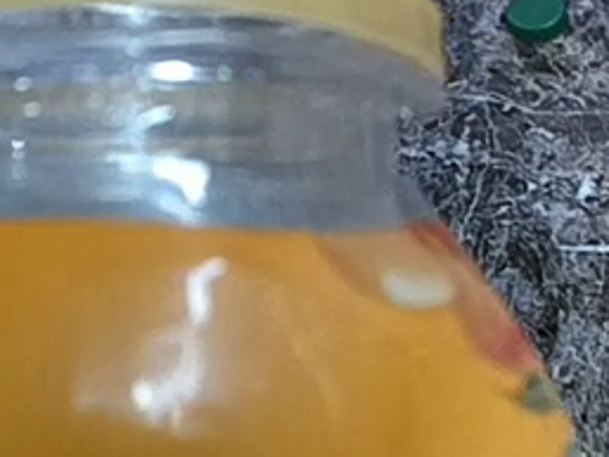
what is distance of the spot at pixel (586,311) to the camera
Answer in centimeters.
39 cm.
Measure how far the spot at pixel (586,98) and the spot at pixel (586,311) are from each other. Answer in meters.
0.14 m.
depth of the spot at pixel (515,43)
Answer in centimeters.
50 cm.
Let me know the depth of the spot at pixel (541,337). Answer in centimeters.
39 cm.
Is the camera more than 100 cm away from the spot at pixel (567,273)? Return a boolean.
False
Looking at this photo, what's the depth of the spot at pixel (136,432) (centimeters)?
4 cm.
